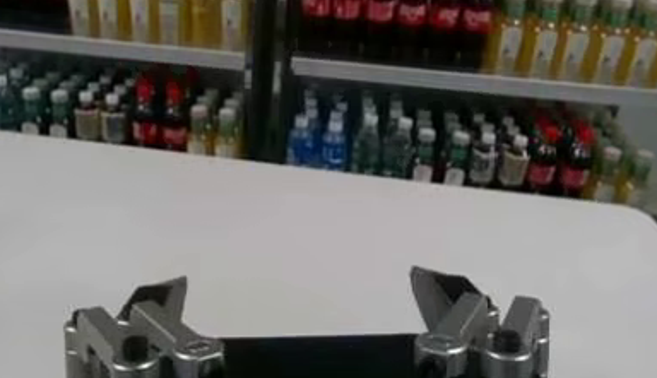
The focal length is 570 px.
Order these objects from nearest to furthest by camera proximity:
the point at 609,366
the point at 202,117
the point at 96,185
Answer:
1. the point at 609,366
2. the point at 96,185
3. the point at 202,117

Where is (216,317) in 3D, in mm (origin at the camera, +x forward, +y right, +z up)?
(416, -84, -95)

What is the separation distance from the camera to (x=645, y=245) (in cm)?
58.2

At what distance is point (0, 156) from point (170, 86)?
84.4 centimetres

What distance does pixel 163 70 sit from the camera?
1.487 meters

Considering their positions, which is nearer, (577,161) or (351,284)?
(351,284)

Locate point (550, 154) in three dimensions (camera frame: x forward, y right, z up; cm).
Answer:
(138.6, 52.6, 8.3)

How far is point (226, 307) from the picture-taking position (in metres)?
0.427

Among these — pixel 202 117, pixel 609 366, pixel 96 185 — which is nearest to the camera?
pixel 609 366

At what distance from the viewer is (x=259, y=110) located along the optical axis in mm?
1276

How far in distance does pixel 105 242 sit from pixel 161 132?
96.1 centimetres

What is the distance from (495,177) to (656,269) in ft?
2.956

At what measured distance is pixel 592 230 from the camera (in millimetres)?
596

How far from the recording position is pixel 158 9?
1278 mm

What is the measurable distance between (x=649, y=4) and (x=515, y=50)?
0.952ft

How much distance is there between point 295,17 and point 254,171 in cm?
73.8

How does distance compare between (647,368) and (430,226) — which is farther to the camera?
(430,226)

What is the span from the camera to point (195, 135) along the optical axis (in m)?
1.393

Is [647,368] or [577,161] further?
[577,161]

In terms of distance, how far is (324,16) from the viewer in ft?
4.193

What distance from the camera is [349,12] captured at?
50.43 inches

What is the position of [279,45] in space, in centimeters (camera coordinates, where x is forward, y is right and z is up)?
(120.7, -10.8, 31.1)

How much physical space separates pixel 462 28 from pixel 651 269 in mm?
866
